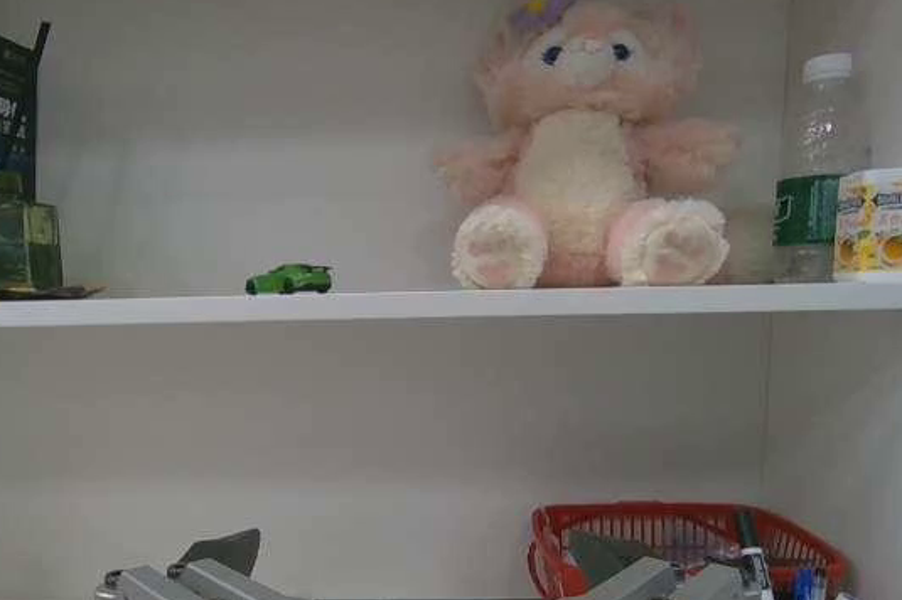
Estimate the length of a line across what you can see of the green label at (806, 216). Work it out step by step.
Actual size ≈ 5.2 cm
Edge pixels: (806, 177), (806, 243)
Size in the image = 243 − 177 = 66 px
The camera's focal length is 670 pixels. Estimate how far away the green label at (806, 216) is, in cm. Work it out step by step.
Depth = focal length × actual size ÷ size in the image = 670 × 5.2 ÷ 66 = 52.8 cm
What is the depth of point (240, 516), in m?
0.74
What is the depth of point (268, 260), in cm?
70.1
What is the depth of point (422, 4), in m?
0.65
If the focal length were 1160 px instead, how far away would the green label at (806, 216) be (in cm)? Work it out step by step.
Depth = focal length × actual size ÷ size in the image = 1160 × 5.2 ÷ 66 = 91.4 cm
